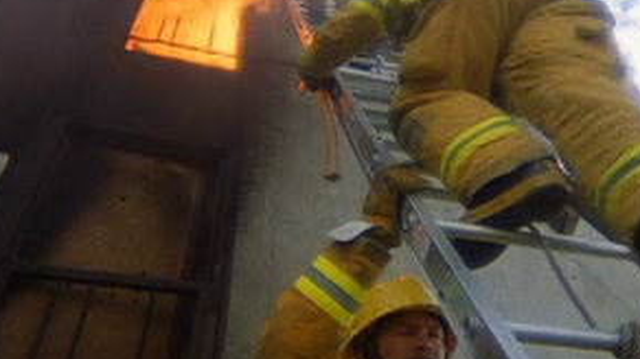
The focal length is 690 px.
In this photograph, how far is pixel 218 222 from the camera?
4242mm

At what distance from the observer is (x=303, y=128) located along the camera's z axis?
16.3 ft

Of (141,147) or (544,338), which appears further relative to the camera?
(141,147)

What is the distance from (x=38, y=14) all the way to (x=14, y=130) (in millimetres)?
710

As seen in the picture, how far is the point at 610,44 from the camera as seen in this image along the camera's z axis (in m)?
2.29

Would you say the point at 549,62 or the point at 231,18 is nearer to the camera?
the point at 549,62

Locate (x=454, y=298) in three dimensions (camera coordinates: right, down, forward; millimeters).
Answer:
(350, 303, 1796)

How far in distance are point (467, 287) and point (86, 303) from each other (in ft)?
8.31

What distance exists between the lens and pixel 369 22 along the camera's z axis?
280 cm

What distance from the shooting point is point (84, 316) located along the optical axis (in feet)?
12.0

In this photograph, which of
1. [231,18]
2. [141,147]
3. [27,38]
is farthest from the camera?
[231,18]

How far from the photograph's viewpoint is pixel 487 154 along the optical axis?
1838 millimetres

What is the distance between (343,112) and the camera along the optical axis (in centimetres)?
301

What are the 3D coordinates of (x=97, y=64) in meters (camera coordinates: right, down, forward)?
(-1.49, -0.79, 4.74)

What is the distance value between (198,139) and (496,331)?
11.2 ft

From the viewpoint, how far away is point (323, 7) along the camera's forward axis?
555 centimetres

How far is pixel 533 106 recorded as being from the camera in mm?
2135

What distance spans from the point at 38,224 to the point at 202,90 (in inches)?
57.5

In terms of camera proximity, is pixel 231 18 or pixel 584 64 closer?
pixel 584 64

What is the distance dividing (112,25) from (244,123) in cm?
117

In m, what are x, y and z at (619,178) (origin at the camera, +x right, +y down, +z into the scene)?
(0.77, 0.00, 1.73)

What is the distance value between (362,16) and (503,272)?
7.47ft

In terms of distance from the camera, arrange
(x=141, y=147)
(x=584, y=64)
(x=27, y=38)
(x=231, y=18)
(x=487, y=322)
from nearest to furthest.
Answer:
(x=487, y=322) < (x=584, y=64) < (x=27, y=38) < (x=141, y=147) < (x=231, y=18)
